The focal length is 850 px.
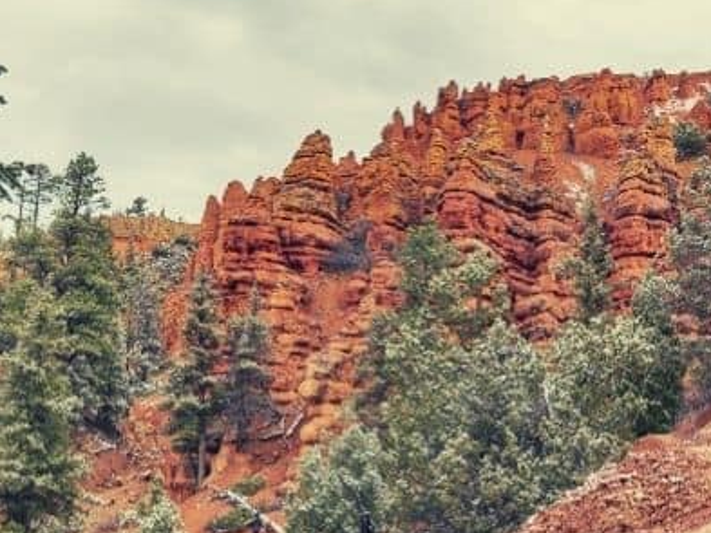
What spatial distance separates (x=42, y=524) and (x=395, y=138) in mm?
50309

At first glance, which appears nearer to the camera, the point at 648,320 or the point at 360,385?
the point at 648,320

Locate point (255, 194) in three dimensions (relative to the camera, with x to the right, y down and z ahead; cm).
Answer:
(-641, -461, 5581)

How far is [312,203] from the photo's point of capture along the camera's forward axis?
172ft

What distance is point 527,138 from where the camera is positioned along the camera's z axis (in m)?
67.0

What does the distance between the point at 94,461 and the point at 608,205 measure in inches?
1186

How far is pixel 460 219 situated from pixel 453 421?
29.9 m

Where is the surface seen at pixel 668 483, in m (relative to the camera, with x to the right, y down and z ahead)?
(4.17, 2.89, 11.06)

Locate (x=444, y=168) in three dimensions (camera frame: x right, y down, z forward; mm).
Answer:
(5770, -6245, 55499)

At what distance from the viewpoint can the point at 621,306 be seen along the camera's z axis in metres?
37.2

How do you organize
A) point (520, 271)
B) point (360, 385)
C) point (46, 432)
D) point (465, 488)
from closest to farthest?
point (465, 488), point (46, 432), point (360, 385), point (520, 271)

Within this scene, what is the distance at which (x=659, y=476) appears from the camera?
1139 cm

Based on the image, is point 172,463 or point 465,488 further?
point 172,463

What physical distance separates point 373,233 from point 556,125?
22671mm

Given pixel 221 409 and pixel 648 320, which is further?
pixel 221 409

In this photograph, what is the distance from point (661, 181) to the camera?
148 feet

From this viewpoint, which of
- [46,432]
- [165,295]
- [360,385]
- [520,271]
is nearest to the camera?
[46,432]

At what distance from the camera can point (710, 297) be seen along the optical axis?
2215 cm

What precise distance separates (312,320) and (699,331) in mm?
27887

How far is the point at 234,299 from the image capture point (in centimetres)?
4927

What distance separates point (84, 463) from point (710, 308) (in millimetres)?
18190

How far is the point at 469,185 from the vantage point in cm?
4743

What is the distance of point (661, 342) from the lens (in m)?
21.2
